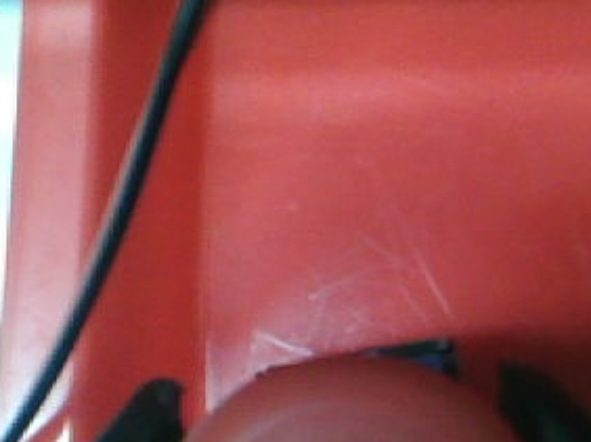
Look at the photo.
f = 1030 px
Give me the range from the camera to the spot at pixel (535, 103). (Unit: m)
0.178m
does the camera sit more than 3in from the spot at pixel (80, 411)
yes
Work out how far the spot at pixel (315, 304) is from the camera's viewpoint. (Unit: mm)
178mm
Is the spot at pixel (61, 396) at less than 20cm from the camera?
yes
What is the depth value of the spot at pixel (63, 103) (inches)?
6.3in
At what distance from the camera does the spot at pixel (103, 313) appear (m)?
0.159m
